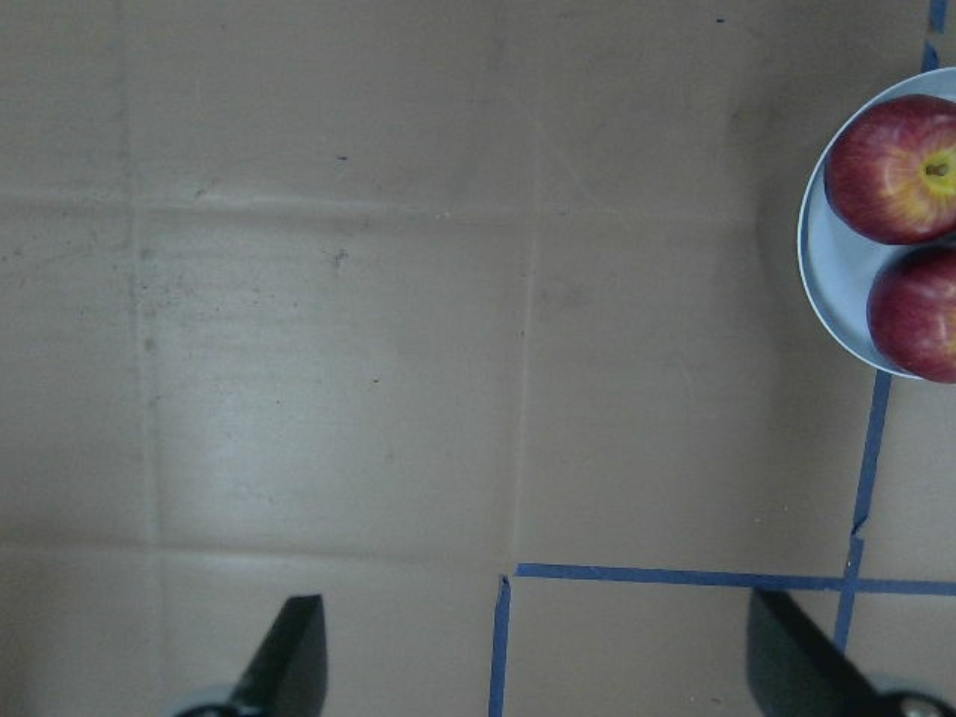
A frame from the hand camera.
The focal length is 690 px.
The sideways and vertical offset from the gripper's axis to the apple at x=891, y=163 is 19.6 cm right and 13.8 cm up.
The forward distance from the fingertips along the gripper's axis to the apple at x=891, y=163 is 21.1 cm.
